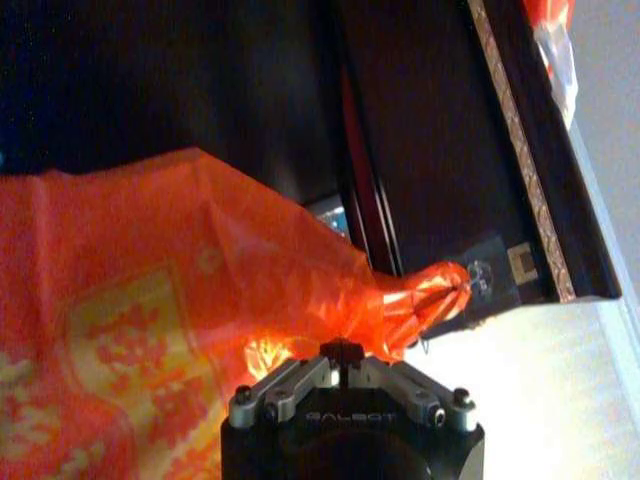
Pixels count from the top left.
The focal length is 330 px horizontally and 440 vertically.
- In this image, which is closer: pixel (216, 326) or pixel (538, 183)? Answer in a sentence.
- Comparing how far pixel (216, 326) and pixel (538, 183) are from the camera, the nearer is pixel (216, 326).
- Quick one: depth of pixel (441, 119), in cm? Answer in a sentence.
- In camera coordinates, pixel (441, 119) has a depth of 33.4 cm.
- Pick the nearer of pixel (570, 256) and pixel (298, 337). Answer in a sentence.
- Measured from the camera, the closer of pixel (570, 256) and pixel (298, 337) is pixel (298, 337).
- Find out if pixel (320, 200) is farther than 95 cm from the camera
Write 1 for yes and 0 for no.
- 1
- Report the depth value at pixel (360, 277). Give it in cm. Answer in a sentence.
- The distance between the lens and pixel (360, 277) is 27.9 cm.
